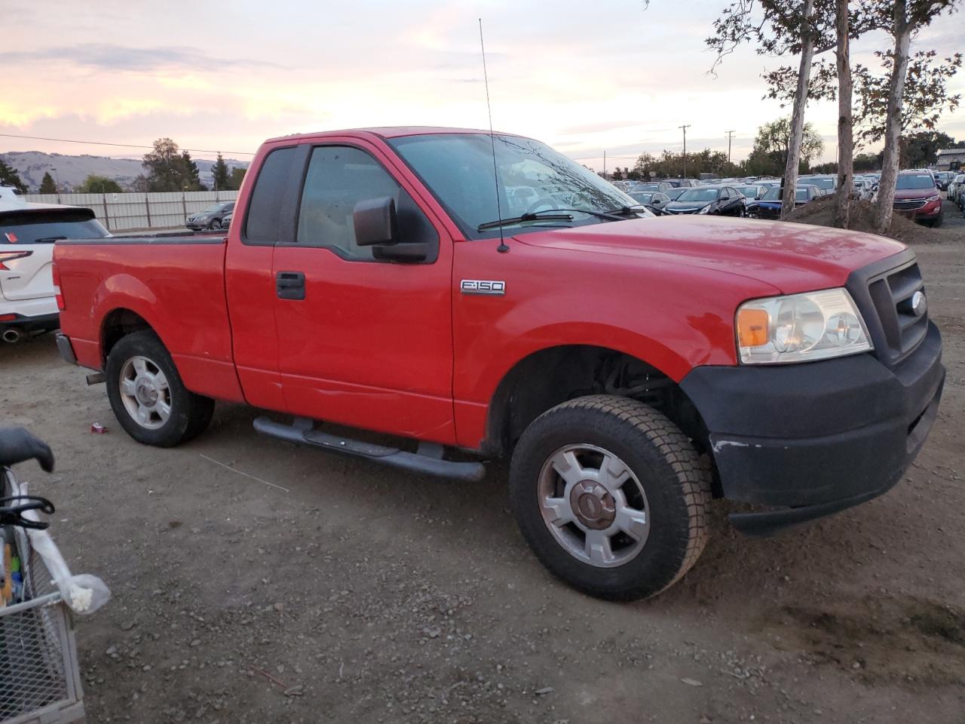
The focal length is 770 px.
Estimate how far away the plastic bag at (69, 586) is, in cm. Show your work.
Edges: (14, 491), (104, 605)
True size ≈ 39.9 cm
Size in pixels = √((104 − 14)² + (605 − 491)²) = 145 px
Depth = focal length × true size / size in pixels = 770 × 39.9 / 145 = 211.9 cm
